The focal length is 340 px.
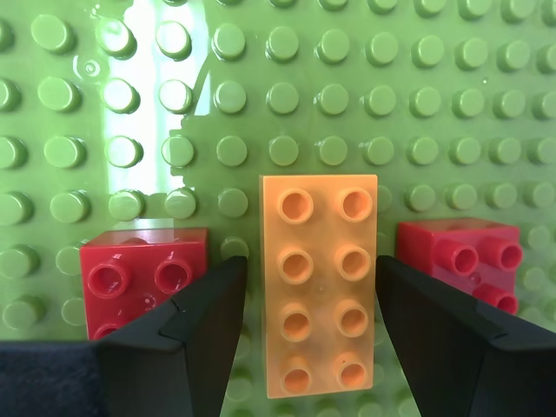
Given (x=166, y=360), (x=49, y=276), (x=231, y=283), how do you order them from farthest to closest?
(x=49, y=276)
(x=231, y=283)
(x=166, y=360)

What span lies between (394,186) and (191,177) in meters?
0.069

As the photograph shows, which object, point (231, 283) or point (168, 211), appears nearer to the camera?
point (231, 283)

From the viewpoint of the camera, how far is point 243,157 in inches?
4.25

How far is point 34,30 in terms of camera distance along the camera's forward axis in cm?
9.4

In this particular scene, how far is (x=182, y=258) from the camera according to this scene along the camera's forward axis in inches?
3.69

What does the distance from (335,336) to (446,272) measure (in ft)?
0.132

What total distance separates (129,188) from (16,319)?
0.053 m

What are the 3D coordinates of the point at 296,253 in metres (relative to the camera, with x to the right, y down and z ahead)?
(0.004, 0.012, 0.093)

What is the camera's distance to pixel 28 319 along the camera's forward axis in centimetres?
10.5

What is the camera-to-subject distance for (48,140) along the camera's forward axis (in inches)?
3.96

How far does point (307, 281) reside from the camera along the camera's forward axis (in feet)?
0.321

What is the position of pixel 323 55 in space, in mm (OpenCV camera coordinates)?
(12, -48, 106)

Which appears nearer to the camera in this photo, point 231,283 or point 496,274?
point 231,283

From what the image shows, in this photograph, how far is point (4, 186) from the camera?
0.101 metres

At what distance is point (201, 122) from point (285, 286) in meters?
0.056

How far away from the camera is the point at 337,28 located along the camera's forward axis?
10.8cm

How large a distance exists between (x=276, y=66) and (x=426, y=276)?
76 millimetres

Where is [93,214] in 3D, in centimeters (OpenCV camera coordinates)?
(-5.9, 0.2, 10.6)

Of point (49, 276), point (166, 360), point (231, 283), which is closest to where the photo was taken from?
point (166, 360)

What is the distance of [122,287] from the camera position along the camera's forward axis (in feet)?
0.291

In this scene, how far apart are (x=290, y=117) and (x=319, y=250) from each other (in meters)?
0.044

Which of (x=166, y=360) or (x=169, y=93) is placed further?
(x=169, y=93)
